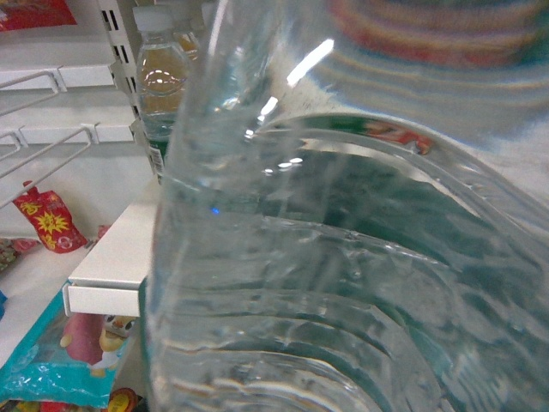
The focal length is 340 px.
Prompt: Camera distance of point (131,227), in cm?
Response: ~41.4 cm

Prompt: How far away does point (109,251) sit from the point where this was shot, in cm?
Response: ~38.0 cm

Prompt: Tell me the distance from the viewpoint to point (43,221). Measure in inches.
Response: ~28.0 in

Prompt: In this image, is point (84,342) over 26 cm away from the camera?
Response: yes

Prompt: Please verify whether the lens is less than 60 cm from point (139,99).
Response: yes

